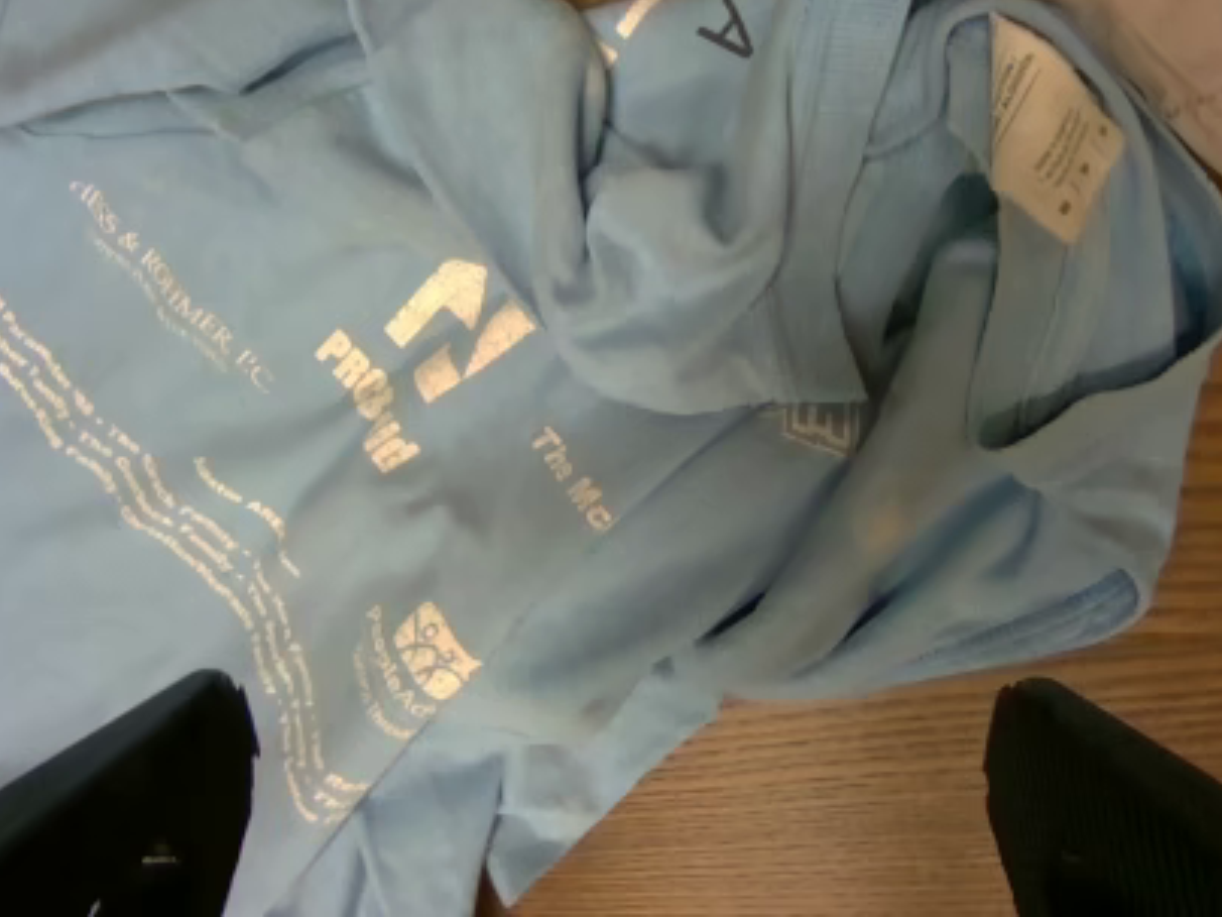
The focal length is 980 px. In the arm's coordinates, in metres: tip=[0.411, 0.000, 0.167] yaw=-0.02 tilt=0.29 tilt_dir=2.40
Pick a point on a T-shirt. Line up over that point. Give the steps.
T-shirt: pixel (421, 346)
Spot straight below the gripper: (765, 349)
Error right in the image: about -0.099 m
Error up in the image: about -0.006 m
Image right, in the arm's axes = (cos(yaw), sin(yaw)) = (cos(-0.02), sin(-0.02)) = (1.000, -0.020)
Image up, in the arm's axes = (-sin(yaw), cos(yaw)) = (0.020, 1.000)
Move = error right * image right + error up * image up = -0.099 * (1.000, -0.020) + (-0.006) * (0.020, 1.000) = (-0.099, -0.004) m
New position = tip + move = (0.411, 0.000) + (-0.099, -0.004) = (0.312, -0.004) m
Distance to move = sqrt((-0.099)^2 + (-0.004)^2) = 0.099 m
Lined up before moving (within 0.02 m)? 0.099 >= 0.02, so no
